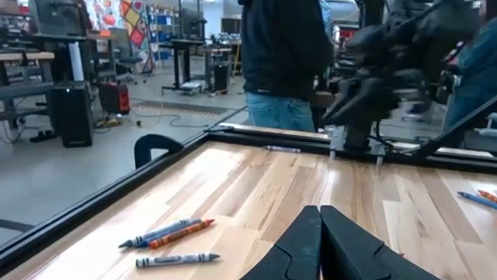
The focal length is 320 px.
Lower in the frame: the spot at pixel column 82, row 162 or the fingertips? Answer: The fingertips are lower in the frame.
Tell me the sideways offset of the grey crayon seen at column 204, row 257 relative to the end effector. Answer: 11.3 centimetres to the left, more or less.
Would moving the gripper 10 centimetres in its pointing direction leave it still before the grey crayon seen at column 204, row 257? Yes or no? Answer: Yes
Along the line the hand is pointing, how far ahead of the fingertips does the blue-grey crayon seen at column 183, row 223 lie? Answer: 28.8 centimetres.
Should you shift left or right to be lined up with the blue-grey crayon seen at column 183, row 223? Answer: For the blue-grey crayon seen at column 183, row 223, it's left.
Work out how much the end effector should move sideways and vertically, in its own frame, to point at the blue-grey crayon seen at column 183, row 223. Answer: The gripper should go 16.0 centimetres to the left and 16.7 centimetres down.
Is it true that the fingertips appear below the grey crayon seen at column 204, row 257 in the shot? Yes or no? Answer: No.
